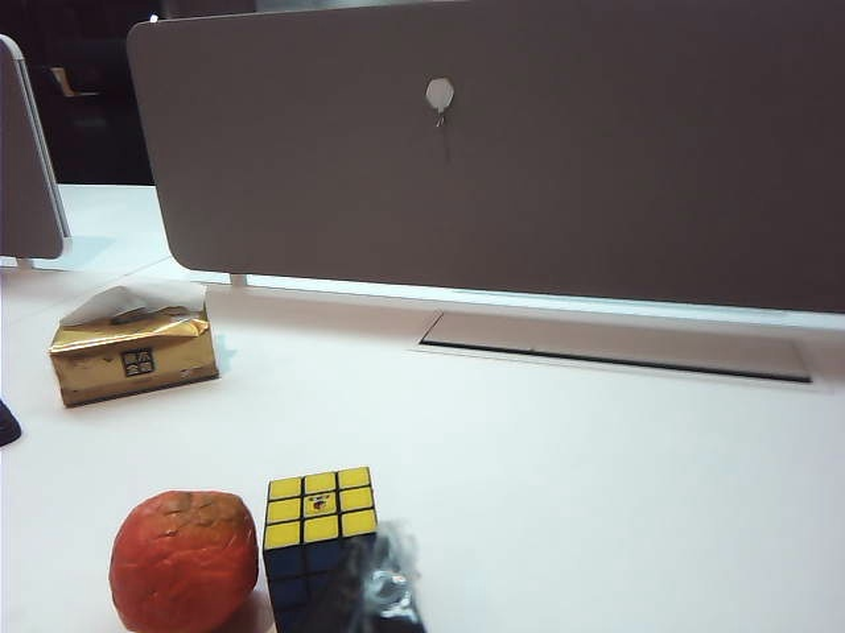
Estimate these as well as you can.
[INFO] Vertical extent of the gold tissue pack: 8.1 centimeters.
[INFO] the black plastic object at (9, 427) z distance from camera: 49.8 centimeters.
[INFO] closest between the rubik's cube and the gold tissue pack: The rubik's cube.
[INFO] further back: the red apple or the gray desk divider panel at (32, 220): The gray desk divider panel.
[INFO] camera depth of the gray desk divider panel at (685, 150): 60.6 centimeters.
